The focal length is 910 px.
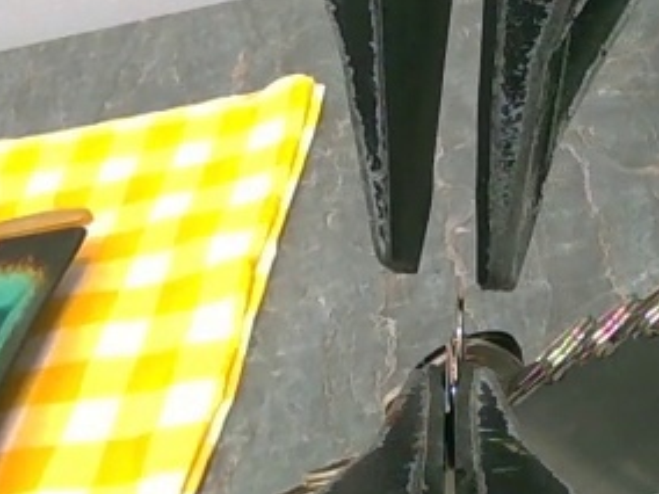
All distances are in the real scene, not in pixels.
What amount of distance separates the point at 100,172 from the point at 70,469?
23.6 centimetres

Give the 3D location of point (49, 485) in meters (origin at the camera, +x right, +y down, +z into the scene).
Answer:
(-0.123, 0.107, 0.423)

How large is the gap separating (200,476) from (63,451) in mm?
77

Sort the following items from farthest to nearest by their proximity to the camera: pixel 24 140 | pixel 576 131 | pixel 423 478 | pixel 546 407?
pixel 24 140, pixel 576 131, pixel 546 407, pixel 423 478

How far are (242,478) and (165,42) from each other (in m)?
0.426

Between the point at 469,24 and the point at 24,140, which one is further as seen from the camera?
the point at 24,140

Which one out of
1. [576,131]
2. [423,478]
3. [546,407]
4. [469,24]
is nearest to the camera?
[423,478]

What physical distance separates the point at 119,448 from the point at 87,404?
0.039 meters

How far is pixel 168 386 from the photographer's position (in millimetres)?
440

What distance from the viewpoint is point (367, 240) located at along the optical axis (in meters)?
0.475

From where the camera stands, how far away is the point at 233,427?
0.415m

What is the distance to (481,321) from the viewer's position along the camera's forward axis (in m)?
0.407

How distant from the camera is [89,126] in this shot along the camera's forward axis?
66.4 centimetres

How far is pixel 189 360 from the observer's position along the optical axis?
0.448 metres

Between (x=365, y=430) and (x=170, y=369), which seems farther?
(x=170, y=369)

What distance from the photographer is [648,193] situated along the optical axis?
42.6 centimetres

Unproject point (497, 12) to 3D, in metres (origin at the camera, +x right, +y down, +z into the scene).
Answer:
(0.023, -0.032, 0.123)

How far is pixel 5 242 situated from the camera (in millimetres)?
547

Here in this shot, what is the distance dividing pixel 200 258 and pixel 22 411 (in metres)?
0.115

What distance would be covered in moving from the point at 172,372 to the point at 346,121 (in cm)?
19.7

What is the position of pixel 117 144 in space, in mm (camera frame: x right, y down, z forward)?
(-137, -67, 625)

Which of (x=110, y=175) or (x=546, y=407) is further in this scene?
(x=110, y=175)

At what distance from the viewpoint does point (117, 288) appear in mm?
511
